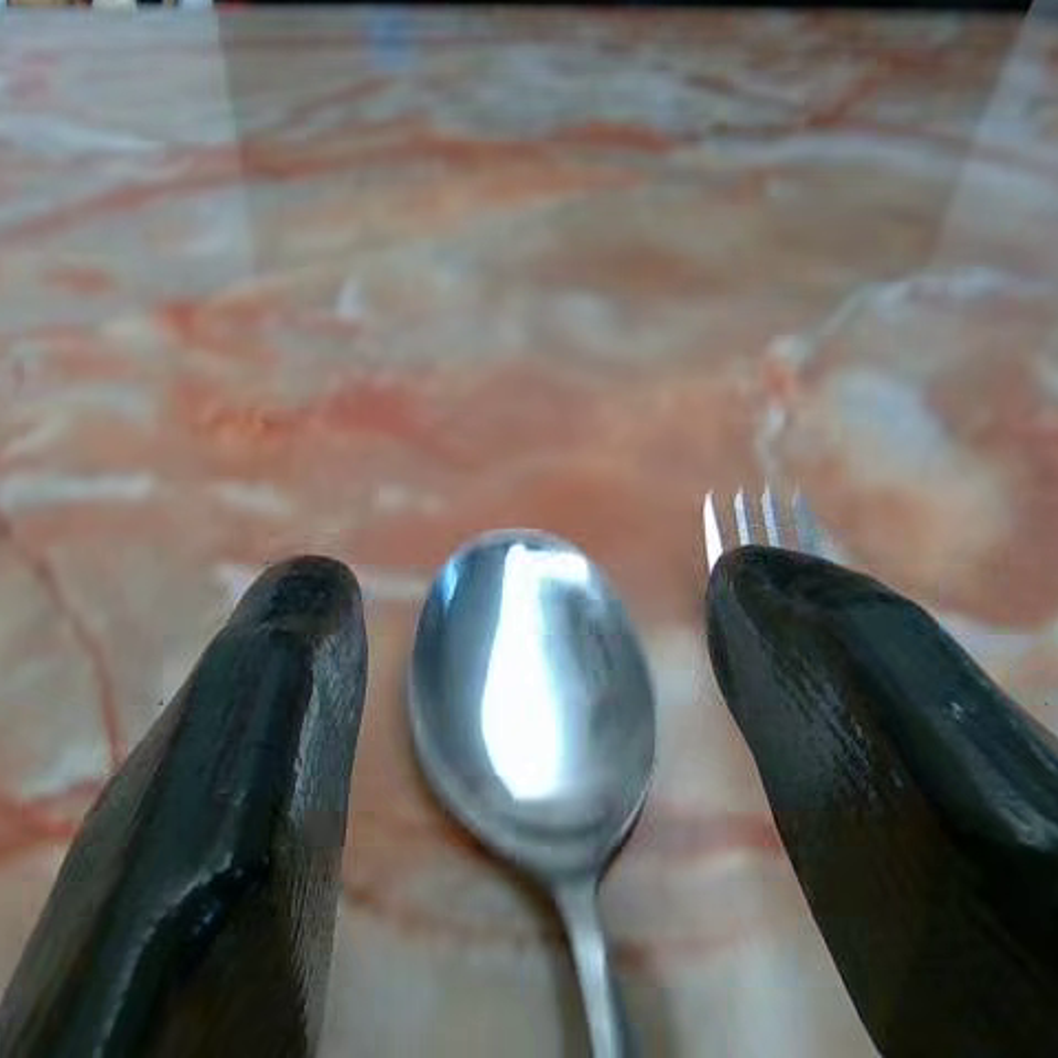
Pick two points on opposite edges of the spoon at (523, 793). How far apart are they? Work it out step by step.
Physical size ≈ 3.1 cm
Opposite edges: (437, 793), (646, 793)
Size in pixels = 646 - 437 = 209 px
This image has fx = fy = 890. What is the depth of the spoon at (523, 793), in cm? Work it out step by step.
Depth = focal length · physical size / size in pixels = 890 · 3.1 / 209 = 13.2 cm
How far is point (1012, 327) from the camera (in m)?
0.262
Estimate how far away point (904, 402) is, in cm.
22.5
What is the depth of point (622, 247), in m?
0.301
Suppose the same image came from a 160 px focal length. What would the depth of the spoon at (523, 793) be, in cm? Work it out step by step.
Depth = focal length · physical size / size in pixels = 160 · 3.1 / 209 = 2.4 cm
